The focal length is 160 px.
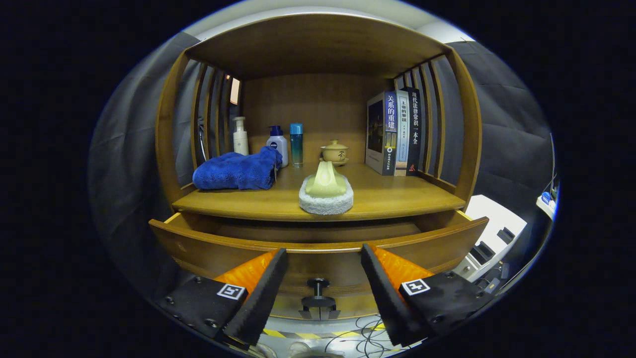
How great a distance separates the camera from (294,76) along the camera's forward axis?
0.431 metres

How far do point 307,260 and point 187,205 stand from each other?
242 millimetres

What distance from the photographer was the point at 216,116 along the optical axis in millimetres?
325

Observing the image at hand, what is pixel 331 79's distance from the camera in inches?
17.36

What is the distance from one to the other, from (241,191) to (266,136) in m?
0.310

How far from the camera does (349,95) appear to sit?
466 mm

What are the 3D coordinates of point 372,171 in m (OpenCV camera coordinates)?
(0.134, -0.043, 0.426)

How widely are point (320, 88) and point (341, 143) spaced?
9.28 inches

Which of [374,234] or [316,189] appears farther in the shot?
[374,234]

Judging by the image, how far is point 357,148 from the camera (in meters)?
0.543

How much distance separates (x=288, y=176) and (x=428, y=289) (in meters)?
0.369

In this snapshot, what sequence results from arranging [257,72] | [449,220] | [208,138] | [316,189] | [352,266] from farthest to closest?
1. [257,72]
2. [208,138]
3. [449,220]
4. [316,189]
5. [352,266]

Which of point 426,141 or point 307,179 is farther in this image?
point 426,141

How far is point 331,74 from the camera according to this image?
432 mm

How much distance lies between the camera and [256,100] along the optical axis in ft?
1.499

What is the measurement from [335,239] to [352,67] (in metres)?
0.562

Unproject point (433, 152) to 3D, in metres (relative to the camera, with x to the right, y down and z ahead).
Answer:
(0.276, -0.094, 0.333)

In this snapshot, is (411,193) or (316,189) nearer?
(316,189)

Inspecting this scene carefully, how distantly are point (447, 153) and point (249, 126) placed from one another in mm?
1136

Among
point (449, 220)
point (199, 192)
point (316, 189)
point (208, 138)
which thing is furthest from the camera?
point (208, 138)

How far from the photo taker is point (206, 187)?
0.264m

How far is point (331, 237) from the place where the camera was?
329 millimetres

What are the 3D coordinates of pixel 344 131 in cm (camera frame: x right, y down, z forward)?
(7.3, -21.1, 51.7)
